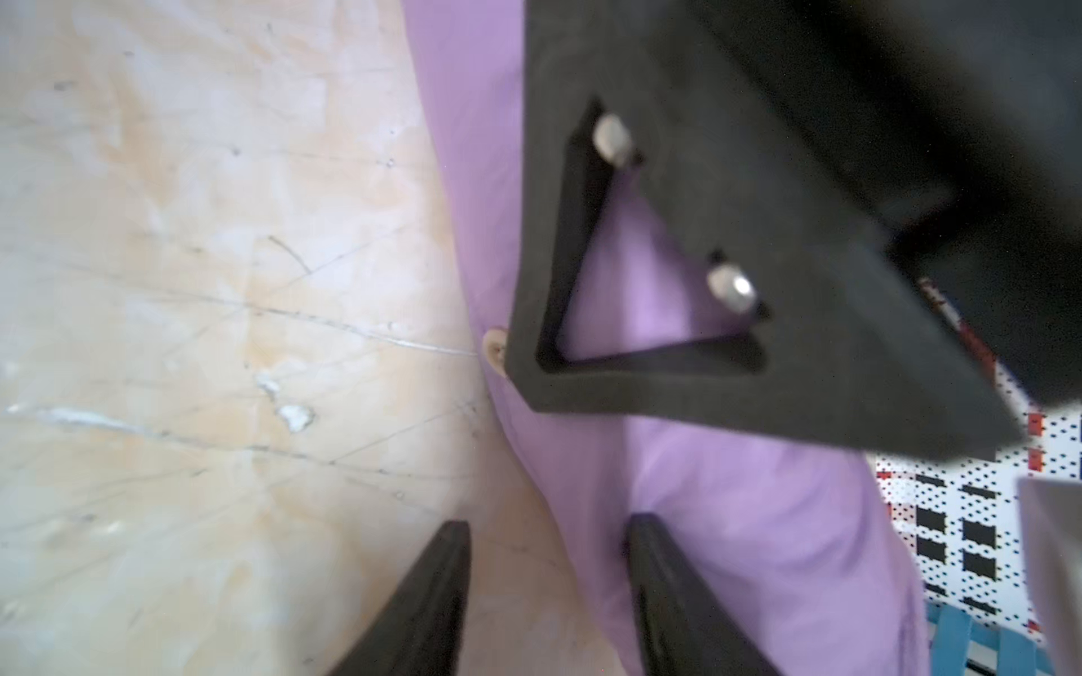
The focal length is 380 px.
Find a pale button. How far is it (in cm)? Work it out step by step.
Position in the image: (493, 343)
Opposite edges: (494, 328), (494, 370)
Span in pixels = 370 - 328 = 42 px
True span ≈ 1.2 cm
Distance from the camera = focal length * true span / span in pixels = 380 * 1.2 / 42 = 10.9 cm
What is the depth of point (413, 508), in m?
0.108
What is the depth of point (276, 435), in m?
0.089
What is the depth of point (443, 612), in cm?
7.9
